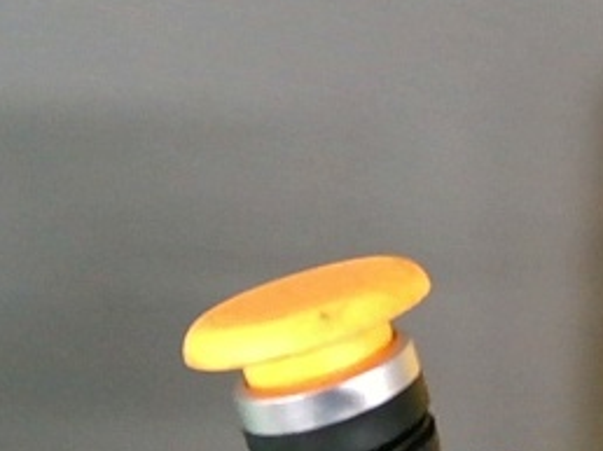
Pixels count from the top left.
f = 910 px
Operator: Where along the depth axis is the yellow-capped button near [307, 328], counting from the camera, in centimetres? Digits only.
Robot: 13.8
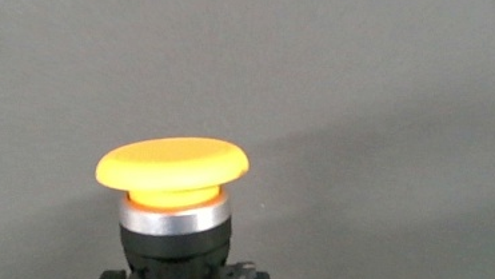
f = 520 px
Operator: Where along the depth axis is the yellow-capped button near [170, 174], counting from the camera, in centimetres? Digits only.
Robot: 12.6
